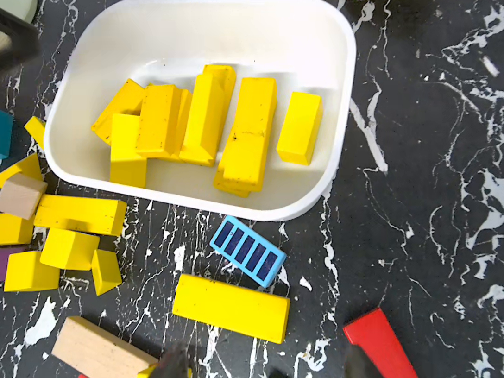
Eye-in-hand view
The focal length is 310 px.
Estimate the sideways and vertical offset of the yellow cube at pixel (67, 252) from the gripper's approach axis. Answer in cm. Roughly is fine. 17 centimetres to the left and 8 centimetres down.
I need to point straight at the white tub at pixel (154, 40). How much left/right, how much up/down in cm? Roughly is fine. 11 centimetres to the left and 7 centimetres up.
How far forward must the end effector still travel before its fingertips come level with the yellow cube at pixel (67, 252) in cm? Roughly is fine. About 15 centimetres.
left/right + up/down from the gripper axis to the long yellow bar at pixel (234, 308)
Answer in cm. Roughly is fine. 3 centimetres to the left and 10 centimetres down.
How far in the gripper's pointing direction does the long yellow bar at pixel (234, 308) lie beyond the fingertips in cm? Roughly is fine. About 11 centimetres.
